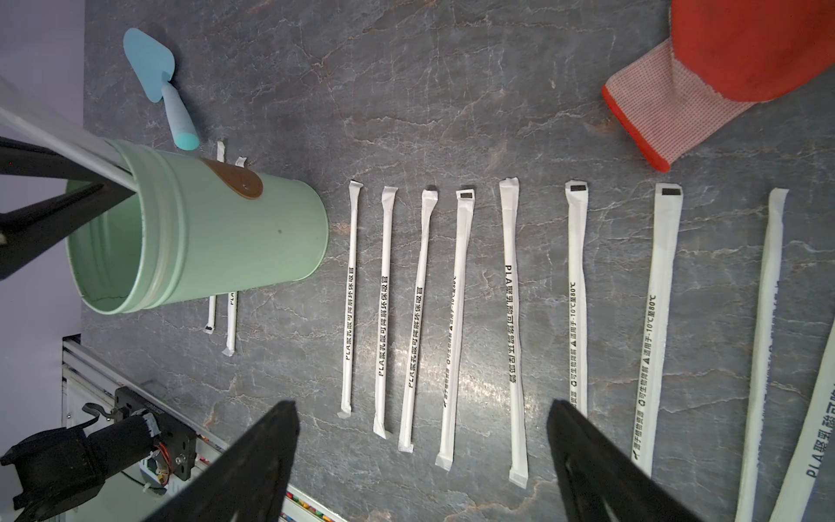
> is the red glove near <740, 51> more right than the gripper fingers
yes
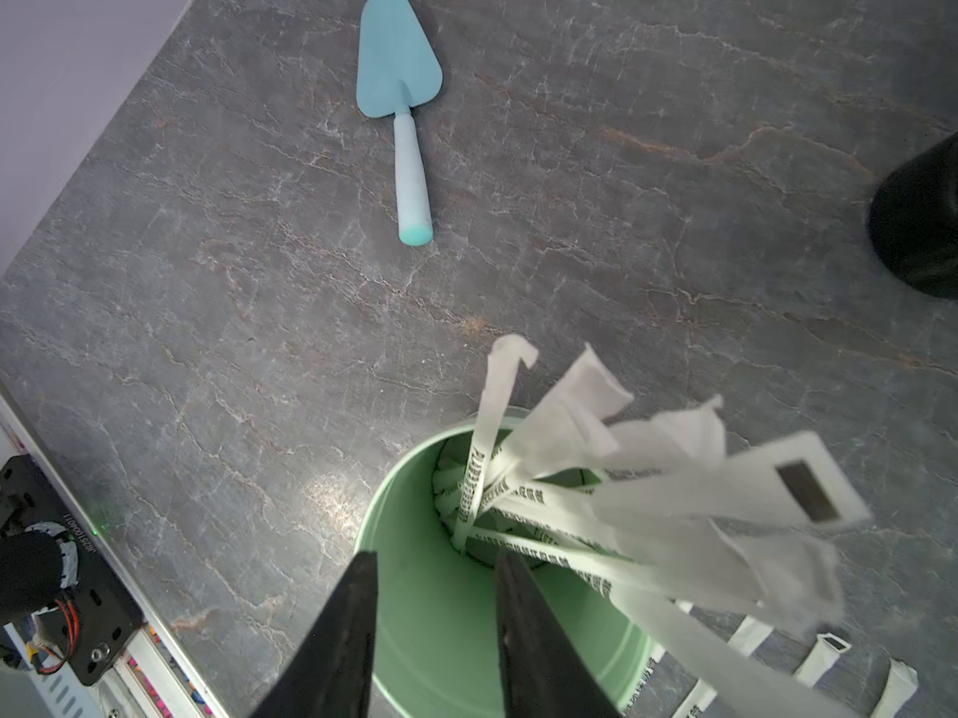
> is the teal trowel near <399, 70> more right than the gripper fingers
no
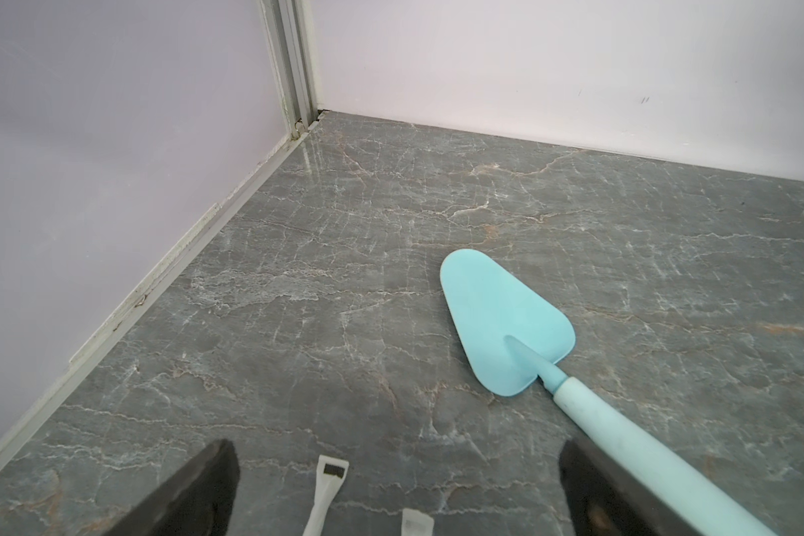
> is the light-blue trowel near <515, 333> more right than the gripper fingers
yes
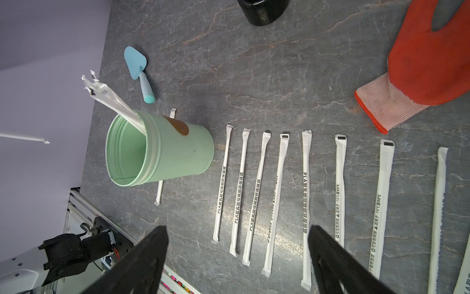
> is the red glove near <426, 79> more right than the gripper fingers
yes
